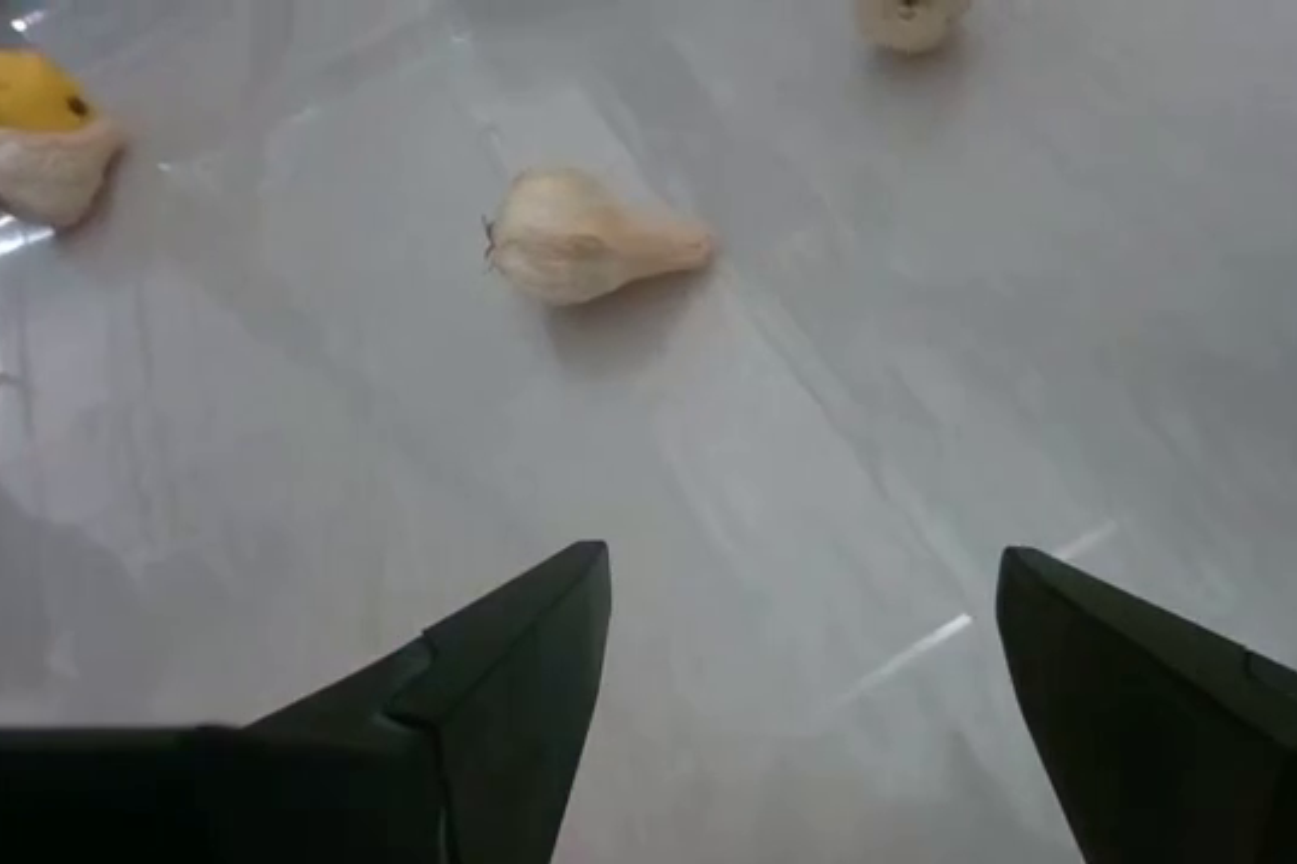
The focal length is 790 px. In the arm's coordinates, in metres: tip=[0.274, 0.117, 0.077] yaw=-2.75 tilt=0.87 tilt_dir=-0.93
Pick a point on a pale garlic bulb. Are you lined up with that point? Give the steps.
Pale garlic bulb: at (42, 169)
Spot straight below the gripper: (884, 677)
Gap right in the picture ≈ -0.312 m
Gap up in the picture ≈ 0.203 m
Picture right, in the arm's axes = (cos(yaw), sin(yaw)) = (cos(-2.75), sin(-2.75)) = (-0.924, -0.382)
Picture up, in the arm's axes = (-sin(yaw), cos(yaw)) = (0.382, -0.924)
Move = gap right · picture right + gap up · picture up = -0.312 · (-0.924, -0.382) + 0.203 · (0.382, -0.924) = (0.366, -0.068) m
New position = tip + move = (0.274, 0.117) + (0.366, -0.068) = (0.640, 0.049) m
Distance to move = √(0.366² + (-0.068)²) = 0.372 m
Lined up (within 0.02 m)? 0.372 ≥ 0.02, so no
